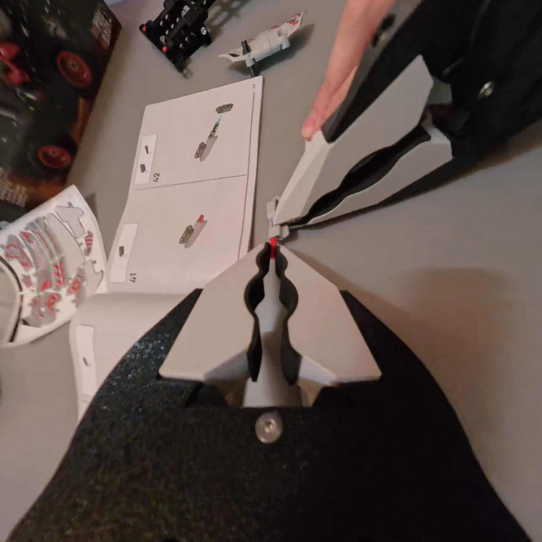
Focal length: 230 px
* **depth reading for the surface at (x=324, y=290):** 9.6cm.
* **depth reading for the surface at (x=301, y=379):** 7.2cm.
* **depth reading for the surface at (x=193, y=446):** 4.7cm.
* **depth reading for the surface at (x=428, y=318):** 13.1cm.
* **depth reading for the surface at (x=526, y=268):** 12.3cm.
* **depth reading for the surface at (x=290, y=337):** 7.5cm.
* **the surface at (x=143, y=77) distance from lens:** 24.8cm.
